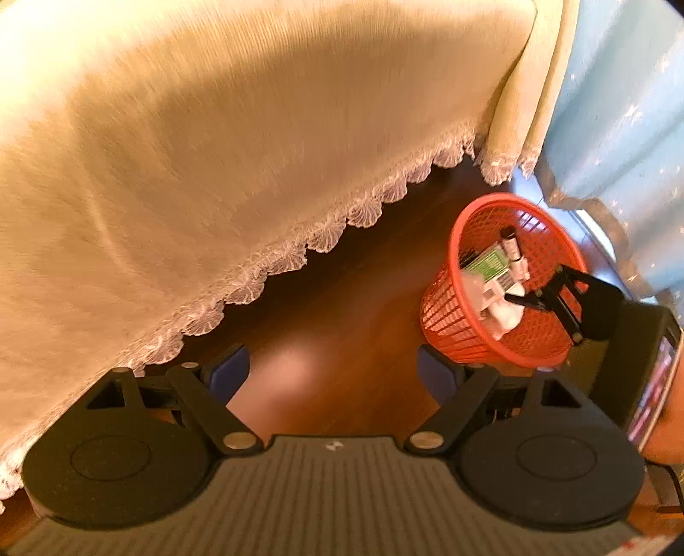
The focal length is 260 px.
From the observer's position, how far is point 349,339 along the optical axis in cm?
33.7

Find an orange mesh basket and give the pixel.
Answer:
[449,317]

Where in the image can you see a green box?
(487, 261)

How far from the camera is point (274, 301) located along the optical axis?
0.34 metres

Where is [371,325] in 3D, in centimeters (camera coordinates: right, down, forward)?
(4.2, 5.6, 34.5)

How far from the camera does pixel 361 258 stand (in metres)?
0.37

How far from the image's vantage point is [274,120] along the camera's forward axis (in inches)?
5.25

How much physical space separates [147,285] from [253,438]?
166 mm

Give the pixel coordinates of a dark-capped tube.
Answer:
[511, 248]

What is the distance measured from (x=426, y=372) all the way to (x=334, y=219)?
0.19 metres

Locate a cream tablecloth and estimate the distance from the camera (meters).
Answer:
[257,150], 0.145 meters

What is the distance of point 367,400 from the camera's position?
315mm

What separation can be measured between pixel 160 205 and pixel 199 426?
0.12 m

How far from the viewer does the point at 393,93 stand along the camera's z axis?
168 mm

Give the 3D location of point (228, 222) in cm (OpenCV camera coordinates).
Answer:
(-7.7, -4.2, 17.8)

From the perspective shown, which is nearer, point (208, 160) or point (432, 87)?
point (208, 160)

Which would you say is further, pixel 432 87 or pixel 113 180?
pixel 432 87

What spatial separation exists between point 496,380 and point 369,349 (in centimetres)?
26.2

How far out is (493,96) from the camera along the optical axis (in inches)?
9.70

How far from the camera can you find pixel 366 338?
340mm

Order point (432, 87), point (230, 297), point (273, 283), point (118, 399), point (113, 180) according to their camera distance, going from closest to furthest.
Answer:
point (118, 399) → point (113, 180) → point (432, 87) → point (230, 297) → point (273, 283)

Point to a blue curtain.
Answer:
(633, 107)
